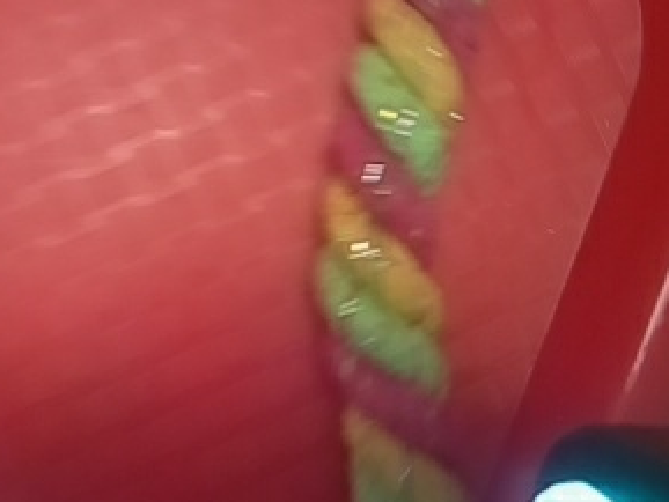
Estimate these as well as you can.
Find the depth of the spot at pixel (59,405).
It's roughly 4.8 inches from the lens.
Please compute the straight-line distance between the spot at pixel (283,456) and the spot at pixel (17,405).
~1.8 inches
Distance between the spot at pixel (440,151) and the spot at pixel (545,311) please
Looks like 1.3 inches.
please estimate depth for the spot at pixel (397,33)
4.8 inches from the camera.
